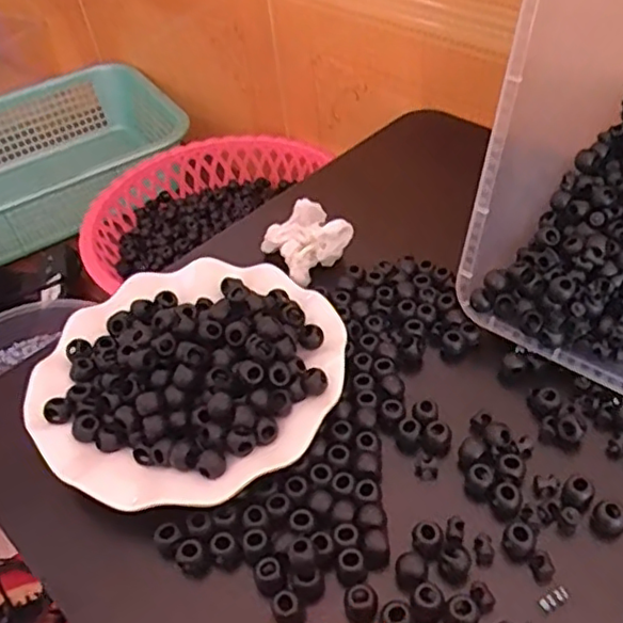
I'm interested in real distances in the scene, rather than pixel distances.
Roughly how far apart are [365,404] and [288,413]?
0.045m

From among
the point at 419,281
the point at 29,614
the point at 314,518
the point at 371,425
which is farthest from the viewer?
the point at 29,614

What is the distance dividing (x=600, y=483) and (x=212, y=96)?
1.129m

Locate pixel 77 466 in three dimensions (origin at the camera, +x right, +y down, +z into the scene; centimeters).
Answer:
(-12.9, 8.6, 37.3)

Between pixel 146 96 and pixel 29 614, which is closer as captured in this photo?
pixel 29 614

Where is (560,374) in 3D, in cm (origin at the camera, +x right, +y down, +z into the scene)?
(15.1, 3.9, 40.1)

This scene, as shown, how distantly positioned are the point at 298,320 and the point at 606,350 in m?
0.181

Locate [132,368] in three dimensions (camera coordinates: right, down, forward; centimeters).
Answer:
(-10.5, 3.3, 39.4)

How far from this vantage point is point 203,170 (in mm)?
864

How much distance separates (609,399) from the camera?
0.377 metres

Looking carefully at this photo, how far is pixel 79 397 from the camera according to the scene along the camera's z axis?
0.403 meters

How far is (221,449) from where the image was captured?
362 millimetres

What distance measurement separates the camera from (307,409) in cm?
37.8

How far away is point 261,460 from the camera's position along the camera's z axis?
358mm

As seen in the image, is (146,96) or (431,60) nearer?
(431,60)

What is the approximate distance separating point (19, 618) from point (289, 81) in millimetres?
654

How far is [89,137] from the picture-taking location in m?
1.129

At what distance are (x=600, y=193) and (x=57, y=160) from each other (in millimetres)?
958

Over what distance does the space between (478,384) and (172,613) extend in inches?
8.69

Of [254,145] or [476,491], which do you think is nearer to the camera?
[476,491]

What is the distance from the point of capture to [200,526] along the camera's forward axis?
0.348 meters

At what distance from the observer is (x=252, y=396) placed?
37.7cm

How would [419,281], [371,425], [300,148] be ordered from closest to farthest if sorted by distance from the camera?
[371,425] < [419,281] < [300,148]
